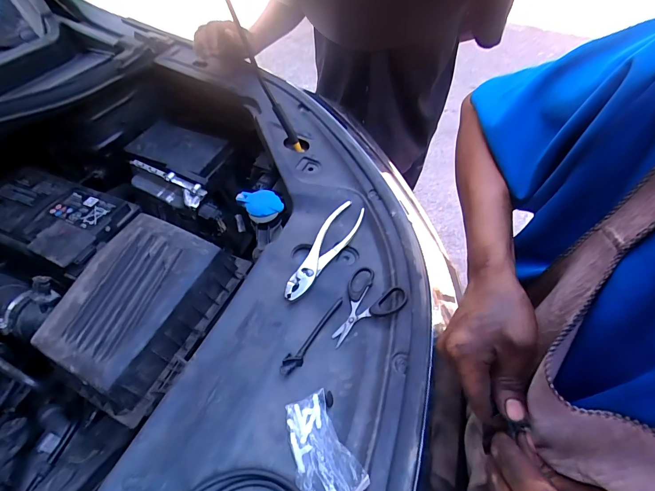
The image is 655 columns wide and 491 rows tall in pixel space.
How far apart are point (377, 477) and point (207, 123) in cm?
74.6

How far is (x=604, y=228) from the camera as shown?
0.259 m

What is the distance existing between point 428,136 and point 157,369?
0.845 metres

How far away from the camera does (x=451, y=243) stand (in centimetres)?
177.2

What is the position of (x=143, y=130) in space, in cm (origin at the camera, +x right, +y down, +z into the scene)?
(-40.9, -25.5, 78.7)

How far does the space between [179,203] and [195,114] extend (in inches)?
8.39

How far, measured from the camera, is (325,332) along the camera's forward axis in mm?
457

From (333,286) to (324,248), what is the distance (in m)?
0.066

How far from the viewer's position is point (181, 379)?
0.408 meters

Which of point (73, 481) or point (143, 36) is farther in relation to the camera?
point (143, 36)

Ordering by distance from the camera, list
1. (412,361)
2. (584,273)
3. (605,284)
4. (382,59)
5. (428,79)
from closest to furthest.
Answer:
1. (605,284)
2. (584,273)
3. (412,361)
4. (382,59)
5. (428,79)

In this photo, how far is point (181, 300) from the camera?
54.1 cm

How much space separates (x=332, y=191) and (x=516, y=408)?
1.350 feet

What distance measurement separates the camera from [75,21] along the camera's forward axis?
76.8 cm

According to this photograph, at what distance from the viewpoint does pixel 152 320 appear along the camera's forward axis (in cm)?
51.7

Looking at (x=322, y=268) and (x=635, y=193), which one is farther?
(x=322, y=268)

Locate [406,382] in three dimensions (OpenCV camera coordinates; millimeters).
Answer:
(88, 154, 399)

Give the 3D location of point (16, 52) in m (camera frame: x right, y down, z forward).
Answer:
(-0.624, -0.388, 0.712)

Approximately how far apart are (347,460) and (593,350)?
0.239 metres

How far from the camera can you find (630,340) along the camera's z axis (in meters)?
0.216

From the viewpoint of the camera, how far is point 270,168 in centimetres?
70.2

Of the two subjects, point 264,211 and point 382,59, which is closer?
point 264,211

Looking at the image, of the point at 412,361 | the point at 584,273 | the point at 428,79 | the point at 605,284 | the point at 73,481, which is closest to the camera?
the point at 605,284
